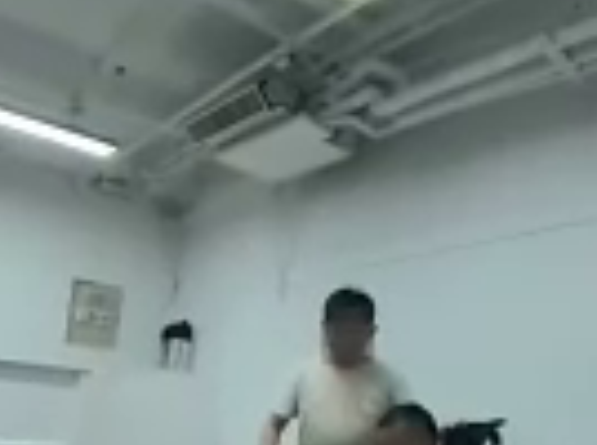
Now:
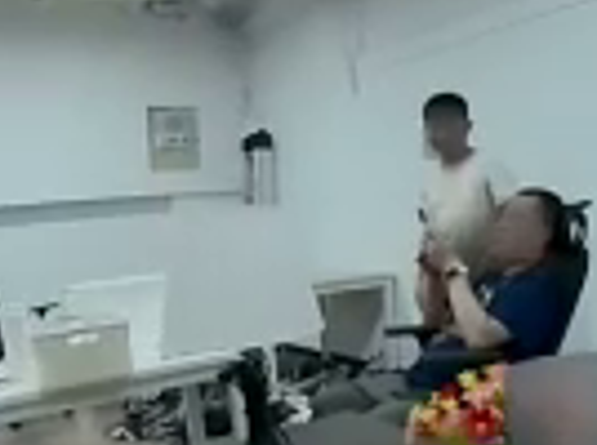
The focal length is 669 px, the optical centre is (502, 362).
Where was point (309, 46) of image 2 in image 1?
[243, 249]
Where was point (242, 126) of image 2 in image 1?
[165, 315]
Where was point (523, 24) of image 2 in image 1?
[451, 252]
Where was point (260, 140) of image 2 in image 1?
[181, 330]
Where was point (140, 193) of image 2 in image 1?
[50, 363]
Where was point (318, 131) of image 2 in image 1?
[239, 330]
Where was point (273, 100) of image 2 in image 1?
[200, 294]
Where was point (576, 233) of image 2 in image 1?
out of view
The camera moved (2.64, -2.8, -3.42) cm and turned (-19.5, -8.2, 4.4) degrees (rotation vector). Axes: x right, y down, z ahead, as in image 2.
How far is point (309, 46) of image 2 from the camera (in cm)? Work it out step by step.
Match in image 1: (243, 249)
Lens distortion: too large to triangulate
Estimated depth ≈ 466.2 cm
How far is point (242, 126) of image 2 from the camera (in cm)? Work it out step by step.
Match in image 1: (165, 315)
Lens distortion: too large to triangulate
Estimated depth ≈ 542.8 cm
